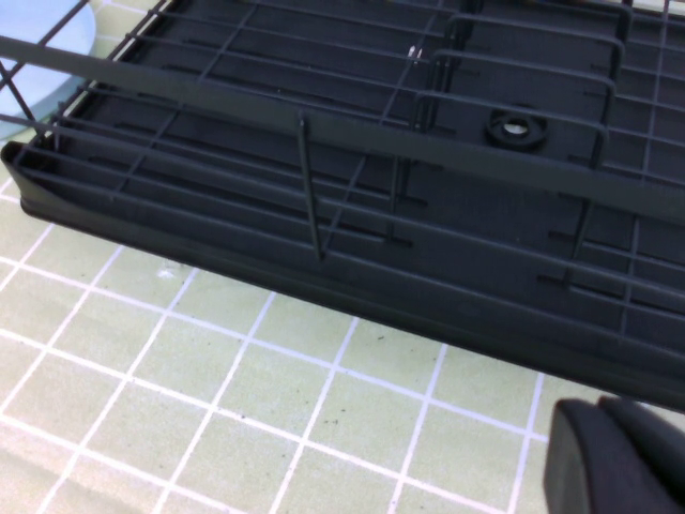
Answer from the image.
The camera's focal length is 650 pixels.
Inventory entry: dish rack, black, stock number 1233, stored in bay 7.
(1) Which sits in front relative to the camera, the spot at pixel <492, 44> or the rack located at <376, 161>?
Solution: the rack located at <376, 161>
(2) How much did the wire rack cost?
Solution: The photo doesn't show what the rack cost, so I can't tell.
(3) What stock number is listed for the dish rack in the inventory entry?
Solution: The stock number listed is 1233.
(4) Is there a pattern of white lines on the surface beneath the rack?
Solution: Yes, white lines cross the surface in a grid.
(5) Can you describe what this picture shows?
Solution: A black wire rack with a dark tray-like base sits on a pale green surface with white grid lines, with part of a round light blue object at the upper left and a dark gripper tip at the lower right.
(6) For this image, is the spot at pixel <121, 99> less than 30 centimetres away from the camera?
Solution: no
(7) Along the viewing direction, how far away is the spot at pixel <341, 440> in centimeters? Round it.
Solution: about 30 centimetres
